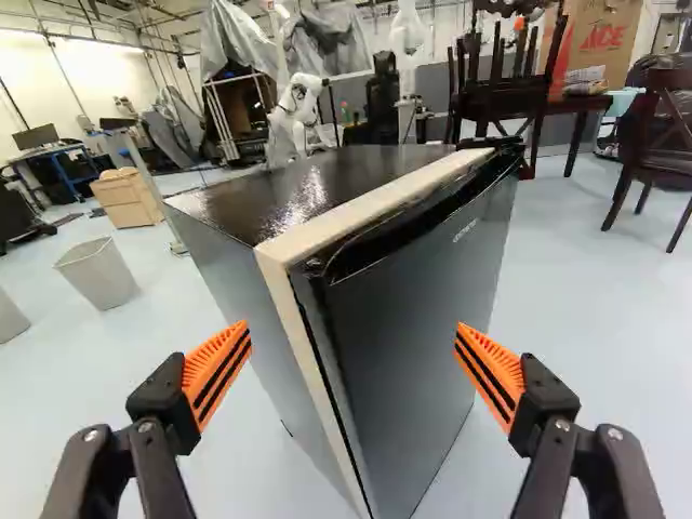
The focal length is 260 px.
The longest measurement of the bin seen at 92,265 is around 41 centimeters.
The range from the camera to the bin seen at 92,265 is 143 centimeters.
